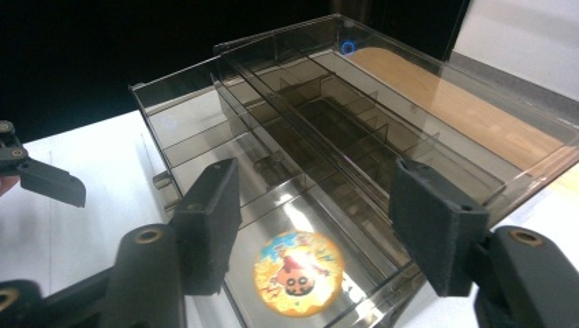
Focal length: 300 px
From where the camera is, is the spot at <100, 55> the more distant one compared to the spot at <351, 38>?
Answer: Yes.
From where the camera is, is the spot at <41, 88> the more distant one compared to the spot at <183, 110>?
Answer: Yes.
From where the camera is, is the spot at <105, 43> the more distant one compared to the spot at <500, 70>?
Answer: No.
